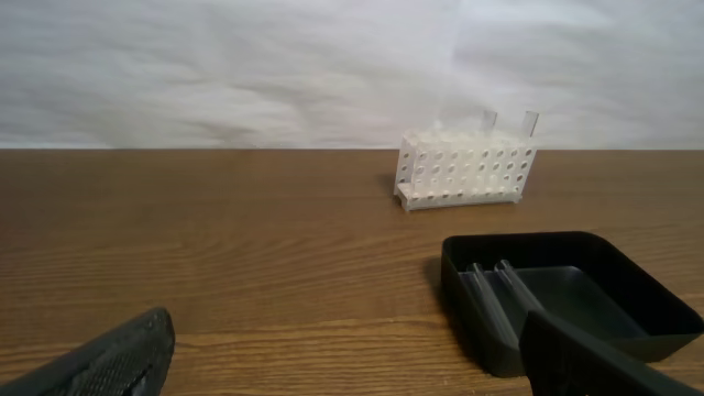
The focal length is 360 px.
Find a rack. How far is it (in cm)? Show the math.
Location: (468, 171)
Endpoints: (397, 165), (534, 154)
Apparent size = sqrt((534 - 397)^2 + (165 - 154)^2) = 137 px
Actual size ≈ 18.5 cm
Depth = focal length * actual size / apparent size = 360 * 18.5 / 137 = 48.6 cm
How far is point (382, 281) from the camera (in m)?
0.36
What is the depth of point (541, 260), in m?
0.38
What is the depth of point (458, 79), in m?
0.61
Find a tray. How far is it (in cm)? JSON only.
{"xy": [473, 319], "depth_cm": 29.3}
